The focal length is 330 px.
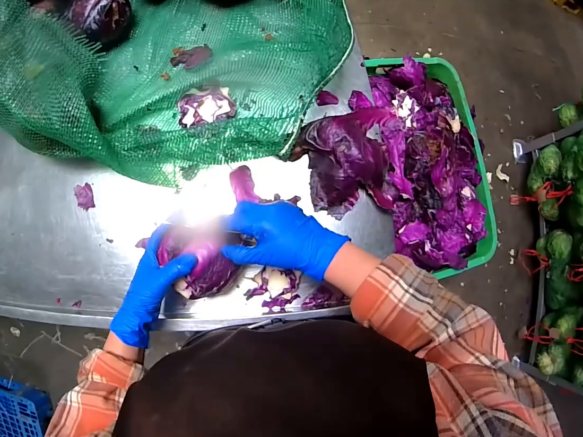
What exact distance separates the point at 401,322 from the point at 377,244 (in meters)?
0.21

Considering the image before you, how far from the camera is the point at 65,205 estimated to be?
0.47 metres

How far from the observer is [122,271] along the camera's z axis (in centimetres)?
48.1

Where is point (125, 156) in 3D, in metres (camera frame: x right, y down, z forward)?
(-0.239, -0.088, 0.423)

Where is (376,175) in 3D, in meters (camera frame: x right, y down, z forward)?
(0.136, -0.064, 0.500)

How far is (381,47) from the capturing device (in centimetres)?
132.9

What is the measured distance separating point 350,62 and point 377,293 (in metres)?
0.41

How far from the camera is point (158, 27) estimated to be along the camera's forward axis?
48.4 centimetres

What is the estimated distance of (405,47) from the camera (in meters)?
1.35

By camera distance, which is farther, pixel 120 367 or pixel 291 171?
pixel 291 171

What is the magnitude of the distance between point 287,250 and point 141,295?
0.612 feet

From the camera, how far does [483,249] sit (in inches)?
30.58

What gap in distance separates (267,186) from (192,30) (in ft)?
1.08

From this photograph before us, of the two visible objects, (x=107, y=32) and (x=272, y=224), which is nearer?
(x=272, y=224)

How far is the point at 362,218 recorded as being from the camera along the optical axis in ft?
1.72

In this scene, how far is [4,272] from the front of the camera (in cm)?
44.5

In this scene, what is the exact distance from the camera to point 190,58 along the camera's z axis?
50.6 cm

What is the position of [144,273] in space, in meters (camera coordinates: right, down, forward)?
(-0.180, 0.072, 0.376)

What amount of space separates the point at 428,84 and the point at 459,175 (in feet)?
0.86

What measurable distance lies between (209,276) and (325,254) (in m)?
0.14
